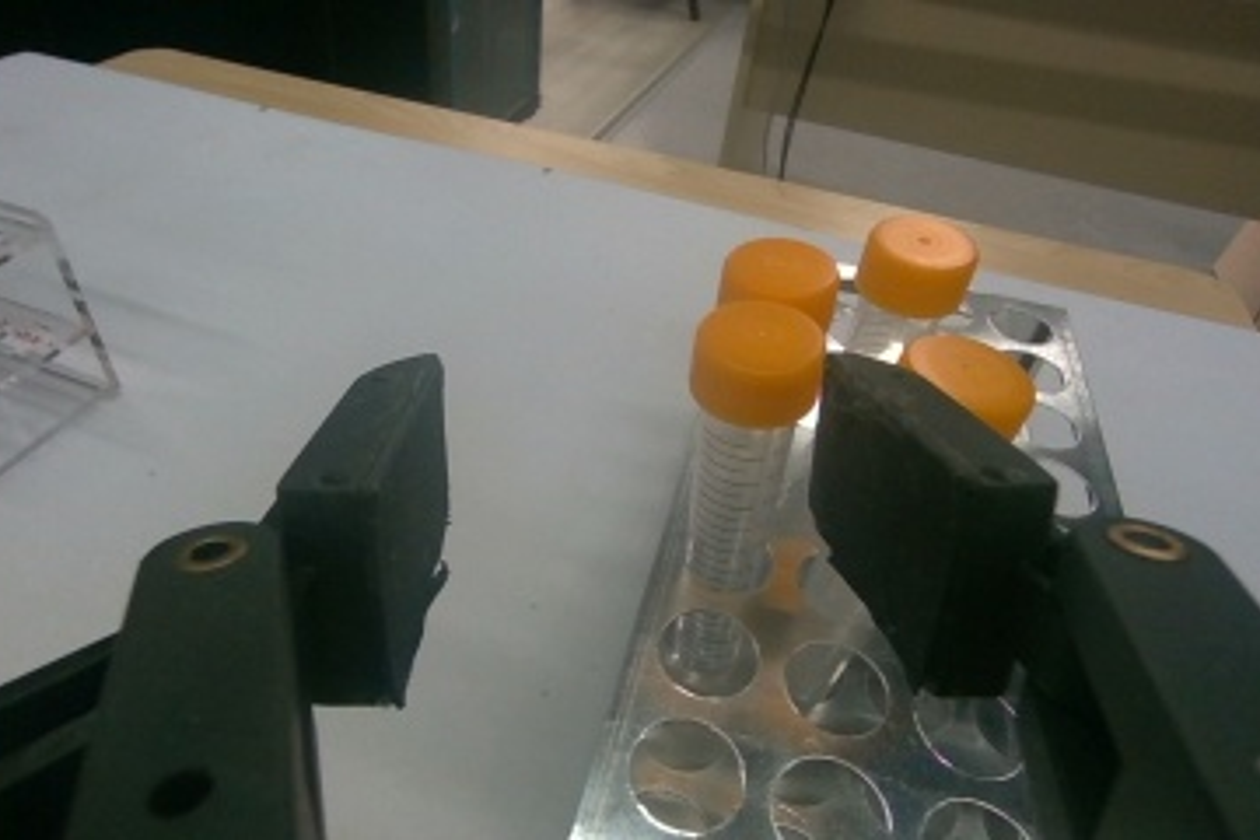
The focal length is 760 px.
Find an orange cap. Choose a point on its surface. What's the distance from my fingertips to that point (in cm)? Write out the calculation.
Where the fingertips would meet: at (637, 464), depth ≈ 11.2 cm
Orange cap: at (761, 344), depth ≈ 11.9 cm
Forward = object depth − fingertip depth = 11.9 − 11.2 = 0.7 cm
Right of the fingertips ≈ 2.0 cm
Down from the fingertips ≈ -1.8 cm
Distance = √(forward² + right² + down²) = √(0.7² + 2.0² + (-1.8)²) = 2.8 cm
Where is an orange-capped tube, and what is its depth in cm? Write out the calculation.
Pixel: (978, 376)
Opposite edges: (923, 337), (1028, 412)
Apparent span = √((1028 − 923)² + (412 − 337)²) = 129 px
Real span ≈ 2.0 cm
Depth = focal length × real span ÷ apparent span = 760 × 2.0 ÷ 129 = 11.8 cm
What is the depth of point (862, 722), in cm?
13.4
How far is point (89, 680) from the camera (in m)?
0.064
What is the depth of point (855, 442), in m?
0.093
